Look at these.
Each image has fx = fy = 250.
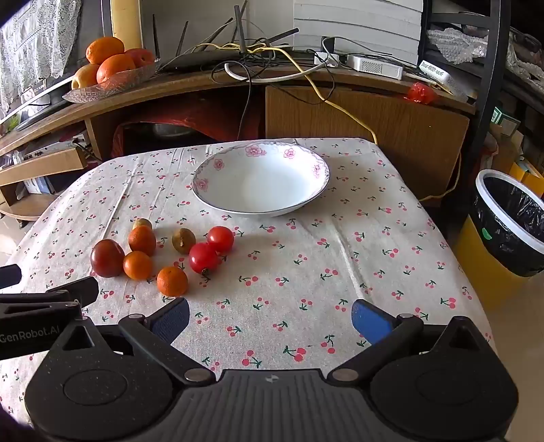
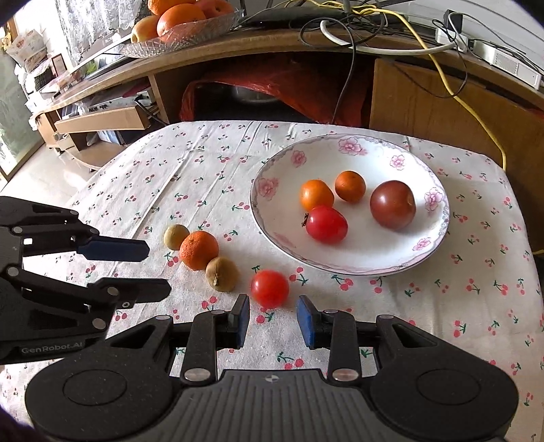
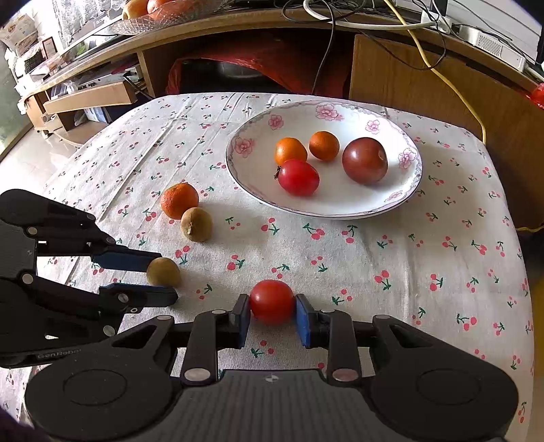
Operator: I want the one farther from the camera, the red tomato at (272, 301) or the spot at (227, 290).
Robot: The spot at (227, 290).
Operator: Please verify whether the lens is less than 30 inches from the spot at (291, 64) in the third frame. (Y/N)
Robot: Y.
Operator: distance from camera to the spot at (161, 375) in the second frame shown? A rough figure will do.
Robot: About 2 inches.
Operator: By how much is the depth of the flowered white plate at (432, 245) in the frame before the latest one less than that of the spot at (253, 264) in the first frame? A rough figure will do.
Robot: 4 inches.
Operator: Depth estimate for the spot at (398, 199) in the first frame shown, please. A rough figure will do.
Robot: About 13 inches.
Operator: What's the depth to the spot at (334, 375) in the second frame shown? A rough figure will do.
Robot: About 2 inches.
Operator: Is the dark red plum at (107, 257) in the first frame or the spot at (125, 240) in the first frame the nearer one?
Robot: The dark red plum at (107, 257) in the first frame.
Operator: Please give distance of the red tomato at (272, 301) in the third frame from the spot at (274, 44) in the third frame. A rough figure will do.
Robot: About 18 inches.
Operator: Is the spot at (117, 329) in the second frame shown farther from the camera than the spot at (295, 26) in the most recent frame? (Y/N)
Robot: N.
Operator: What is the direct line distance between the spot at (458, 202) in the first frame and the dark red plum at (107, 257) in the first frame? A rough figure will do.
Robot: About 30 inches.
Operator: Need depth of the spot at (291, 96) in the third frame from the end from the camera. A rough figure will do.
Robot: About 15 inches.
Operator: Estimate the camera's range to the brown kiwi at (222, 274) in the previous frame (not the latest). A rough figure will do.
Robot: About 8 inches.
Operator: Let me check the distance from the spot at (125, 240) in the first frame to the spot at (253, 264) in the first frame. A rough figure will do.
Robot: About 7 inches.
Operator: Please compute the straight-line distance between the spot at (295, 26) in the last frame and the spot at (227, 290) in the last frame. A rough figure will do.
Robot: About 14 inches.
